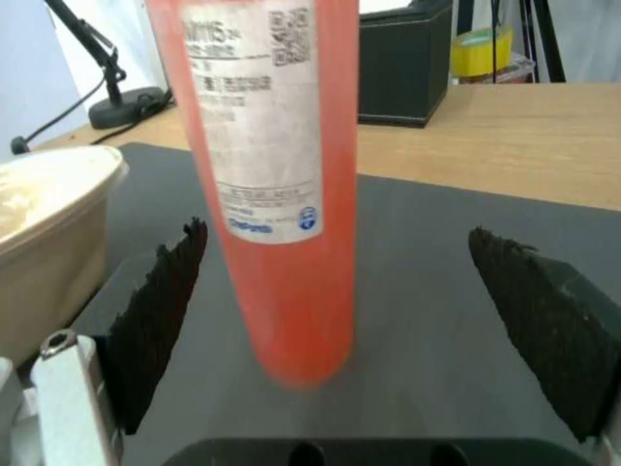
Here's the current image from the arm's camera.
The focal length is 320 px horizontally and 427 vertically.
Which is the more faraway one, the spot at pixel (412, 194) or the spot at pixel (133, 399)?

the spot at pixel (412, 194)

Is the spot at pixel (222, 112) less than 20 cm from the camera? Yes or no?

yes

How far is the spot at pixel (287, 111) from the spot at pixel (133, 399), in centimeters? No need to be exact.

about 7 cm

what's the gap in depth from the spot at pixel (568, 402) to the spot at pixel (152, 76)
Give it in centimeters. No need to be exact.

about 71 cm

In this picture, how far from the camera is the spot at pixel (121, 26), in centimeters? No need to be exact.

about 76 cm

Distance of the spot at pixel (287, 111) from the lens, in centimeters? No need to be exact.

about 9 cm

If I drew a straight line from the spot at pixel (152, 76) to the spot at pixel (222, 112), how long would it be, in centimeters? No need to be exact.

about 83 cm

